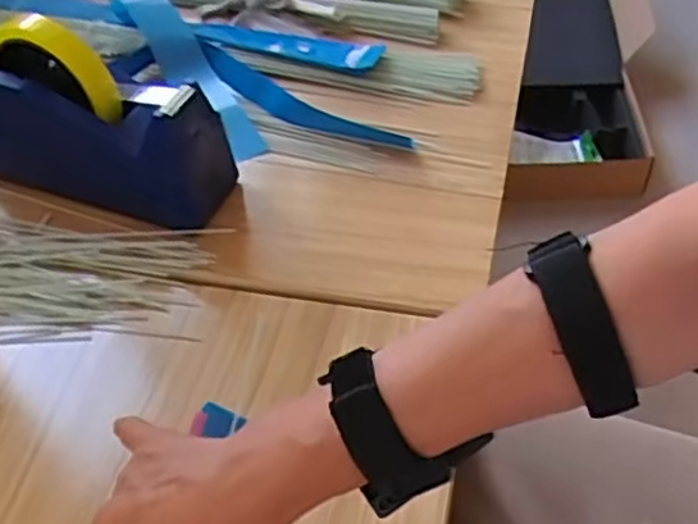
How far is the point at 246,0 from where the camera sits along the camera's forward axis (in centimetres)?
75.9

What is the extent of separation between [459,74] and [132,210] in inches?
11.81

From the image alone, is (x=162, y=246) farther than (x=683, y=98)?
No

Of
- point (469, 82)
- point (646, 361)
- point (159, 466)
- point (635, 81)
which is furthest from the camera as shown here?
point (635, 81)

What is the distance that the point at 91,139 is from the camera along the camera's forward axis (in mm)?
558

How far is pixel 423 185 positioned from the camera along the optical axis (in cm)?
60.7

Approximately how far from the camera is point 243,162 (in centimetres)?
63.3

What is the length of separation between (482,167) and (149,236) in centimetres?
25.7

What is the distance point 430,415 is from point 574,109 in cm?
115.3

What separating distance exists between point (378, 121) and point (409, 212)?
0.368ft

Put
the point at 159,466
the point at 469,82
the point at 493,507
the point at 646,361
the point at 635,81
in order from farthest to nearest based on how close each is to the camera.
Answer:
the point at 635,81 > the point at 469,82 > the point at 493,507 > the point at 159,466 > the point at 646,361

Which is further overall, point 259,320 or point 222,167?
point 222,167

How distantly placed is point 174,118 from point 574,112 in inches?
38.70

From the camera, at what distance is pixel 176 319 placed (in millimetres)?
538

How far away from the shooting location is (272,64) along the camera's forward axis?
2.279 ft

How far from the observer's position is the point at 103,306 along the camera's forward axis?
0.55 m

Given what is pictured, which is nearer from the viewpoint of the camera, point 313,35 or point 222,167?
point 222,167

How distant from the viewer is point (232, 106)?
0.67m

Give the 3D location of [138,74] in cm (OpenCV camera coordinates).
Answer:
(-18.5, -16.5, 71.5)

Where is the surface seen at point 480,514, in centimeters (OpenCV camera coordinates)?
(7.8, 15.0, 45.3)

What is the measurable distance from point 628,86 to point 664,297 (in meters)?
1.20

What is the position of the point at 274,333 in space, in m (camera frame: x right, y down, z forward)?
(-0.050, 0.049, 0.531)

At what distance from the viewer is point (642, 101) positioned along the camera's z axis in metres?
1.39
